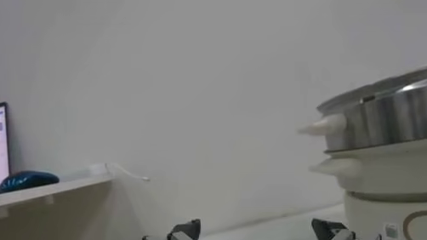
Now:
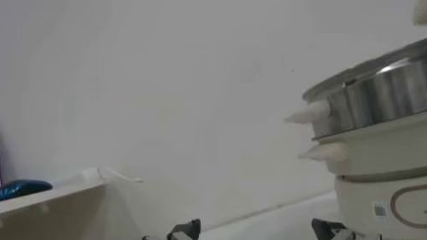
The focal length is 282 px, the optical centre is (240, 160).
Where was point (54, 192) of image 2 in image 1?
[60, 186]
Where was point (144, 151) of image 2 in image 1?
[152, 151]
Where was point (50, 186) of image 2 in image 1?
[57, 180]
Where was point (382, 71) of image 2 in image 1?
[403, 89]
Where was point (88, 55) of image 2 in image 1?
[104, 51]
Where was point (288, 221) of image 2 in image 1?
[293, 233]
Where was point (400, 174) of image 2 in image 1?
[414, 196]
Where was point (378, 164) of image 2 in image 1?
[392, 185]
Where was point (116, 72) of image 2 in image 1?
[131, 70]
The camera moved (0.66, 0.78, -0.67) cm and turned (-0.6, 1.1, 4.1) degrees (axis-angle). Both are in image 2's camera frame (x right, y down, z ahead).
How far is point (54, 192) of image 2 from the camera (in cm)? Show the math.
In image 1: (60, 186)
Lens distortion: small
Without the rotation = (60, 186) rotated by (0.6, -1.1, -4.1) degrees = (55, 196)
Shift in y = 196 - 192 = 4 px, too small to triangulate
Estimated depth ≈ 56.2 cm
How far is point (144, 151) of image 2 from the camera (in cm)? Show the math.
In image 1: (152, 151)
Lens distortion: small
Without the rotation = (152, 151) rotated by (0.6, -1.1, -4.1) degrees = (145, 155)
Shift in y = 155 - 151 = 4 px, too small to triangulate
Estimated depth ≈ 76.1 cm
